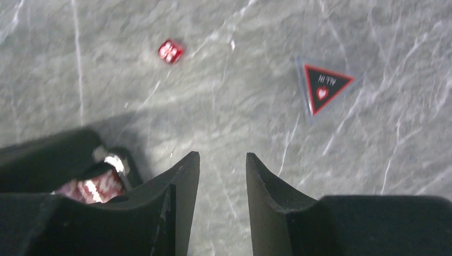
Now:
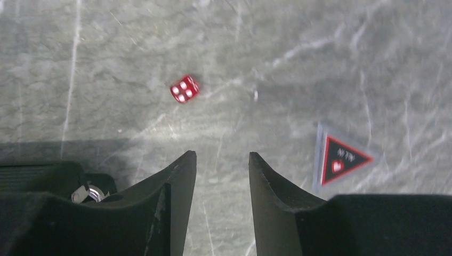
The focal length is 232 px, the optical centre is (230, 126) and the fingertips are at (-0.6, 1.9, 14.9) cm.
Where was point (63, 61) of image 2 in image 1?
[69, 54]
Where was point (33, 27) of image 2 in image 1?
[42, 31]
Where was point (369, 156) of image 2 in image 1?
[349, 76]
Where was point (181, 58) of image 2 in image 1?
[163, 27]
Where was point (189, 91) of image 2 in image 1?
[174, 50]
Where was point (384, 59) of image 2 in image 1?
out of view
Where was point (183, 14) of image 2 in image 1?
out of view
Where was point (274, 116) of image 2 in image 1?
[253, 60]
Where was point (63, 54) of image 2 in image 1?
[69, 48]
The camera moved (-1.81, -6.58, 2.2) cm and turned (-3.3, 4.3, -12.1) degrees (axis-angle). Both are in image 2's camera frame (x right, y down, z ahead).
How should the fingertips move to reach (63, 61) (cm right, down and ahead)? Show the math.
Match in image 1: (69, 54)
Lens distortion: small
Without the rotation = (69, 54) rotated by (3.3, -4.3, 12.1) degrees = (60, -2)
Shift in y = -2 - 61 = -63 px
Pixels from centre = -2 - 126 = -128 px
Depth = (focal length · move down - pixels from centre · move ahead) / shift = (232 · (-6.58) - (-128) · 2.2) / (-63) = (-1526.56 - (-281.6)) / (-63) = -1244.96 / (-63) = 19.8 cm
Right of the camera ≈ -14.5 cm
Down from the camera ≈ -5.6 cm
From the fingertips = (right, down, depth) - fingertips = (-14.5, -5.6, 19.8) - (-0.6, 1.9, 14.9) = (-13.9, -7.5, 4.9) cm
If I closed now, would that point be between the fingertips? no
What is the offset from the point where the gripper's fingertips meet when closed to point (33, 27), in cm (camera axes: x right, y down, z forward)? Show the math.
Match in image 1: (42, 31)
Lens distortion: small
Without the rotation = (42, 31) rotated by (3.3, -4.3, 12.1) degrees = (33, -35)
Shift in y = -35 - 27 = -62 px
Pixels from centre = -35 - 126 = -161 px
Depth = (focal length · move down - pixels from centre · move ahead) / shift = (232 · (-6.58) - (-161) · 2.2) / (-62) = (-1526.56 - (-354.2)) / (-62) = -1172.36 / (-62) = 18.9 cm
Right of the camera ≈ -16.2 cm
Down from the camera ≈ -8.2 cm
From the fingertips = (right, down, depth) - fingertips = (-16.2, -8.2, 18.9) - (-0.6, 1.9, 14.9) = (-15.6, -10.1, 4.0) cm
If I closed now, would that point be between the fingertips? no
